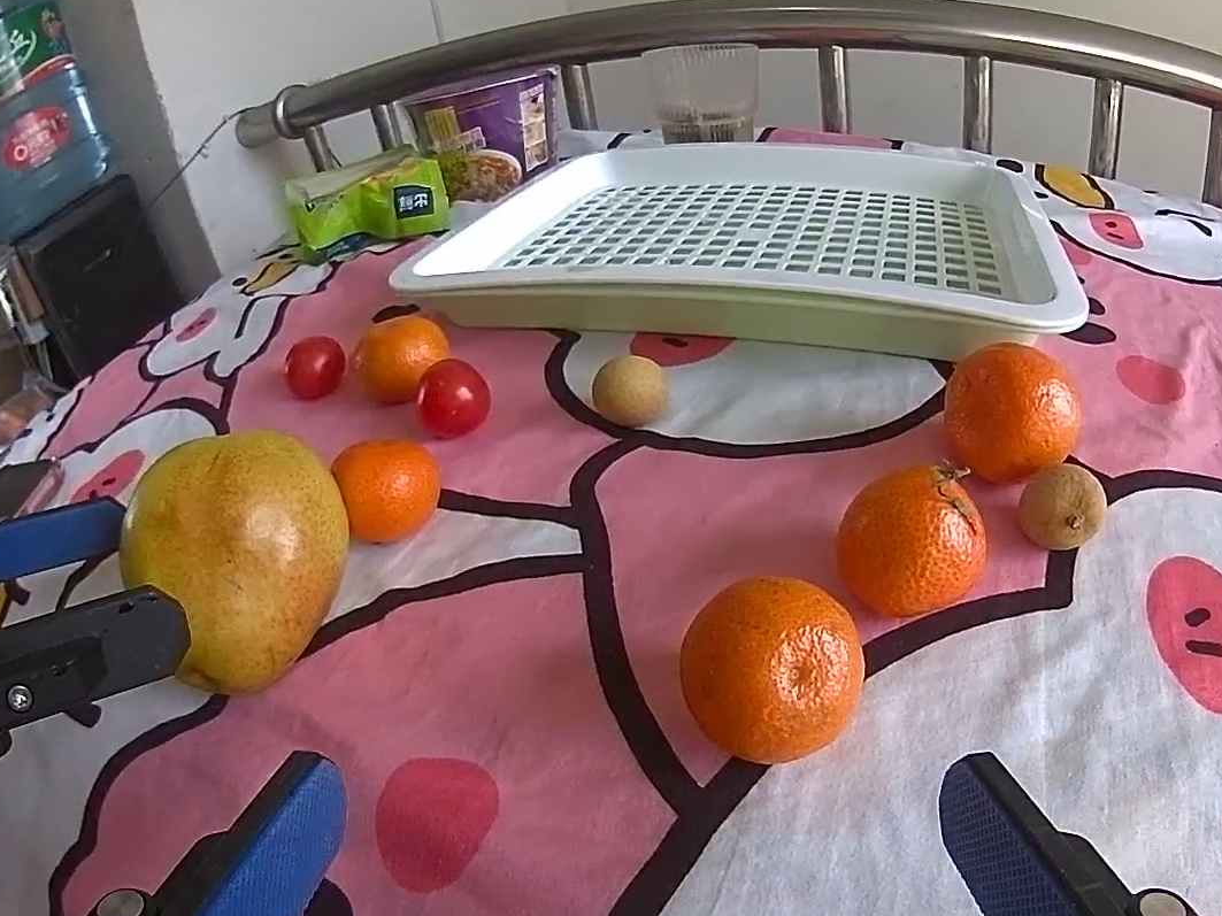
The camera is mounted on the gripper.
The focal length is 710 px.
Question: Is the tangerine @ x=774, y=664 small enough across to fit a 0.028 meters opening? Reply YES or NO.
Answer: NO

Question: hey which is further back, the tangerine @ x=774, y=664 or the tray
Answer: tray

